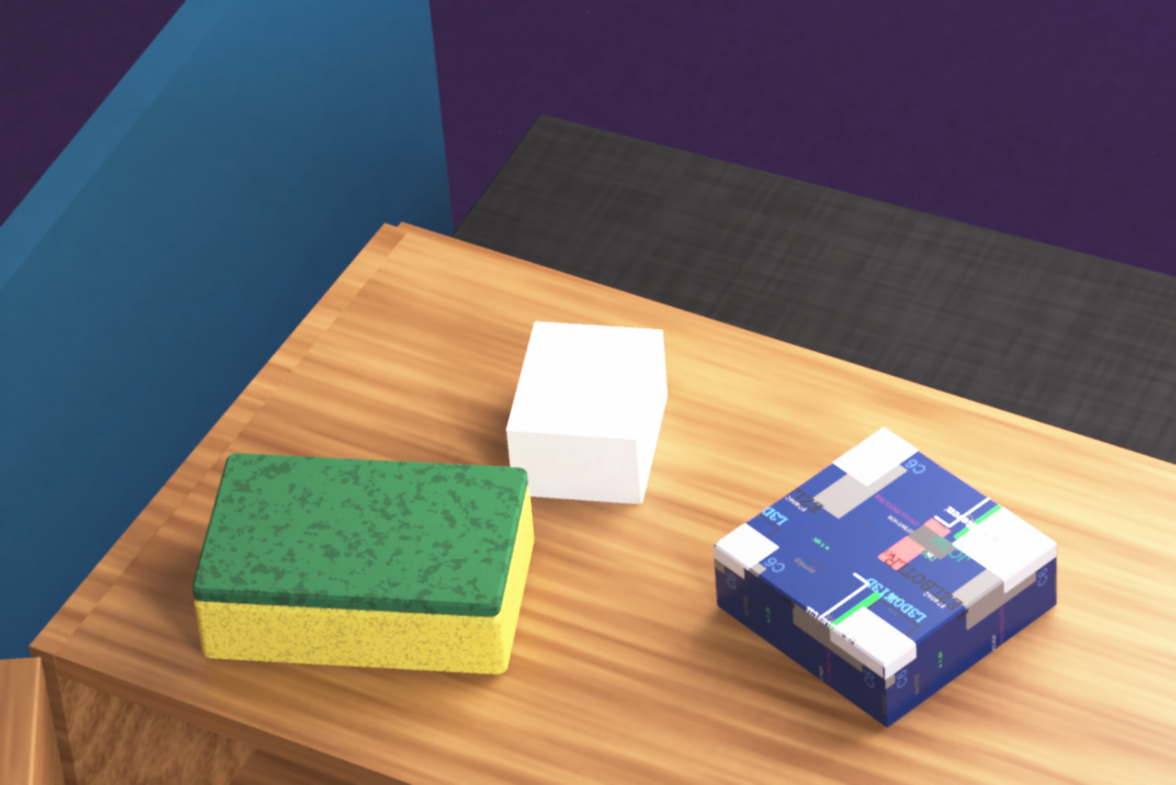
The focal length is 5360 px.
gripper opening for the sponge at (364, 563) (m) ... 0.07
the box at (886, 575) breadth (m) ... 0.08
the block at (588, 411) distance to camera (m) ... 1.72
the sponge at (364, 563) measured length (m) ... 0.10
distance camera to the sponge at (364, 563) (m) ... 1.67
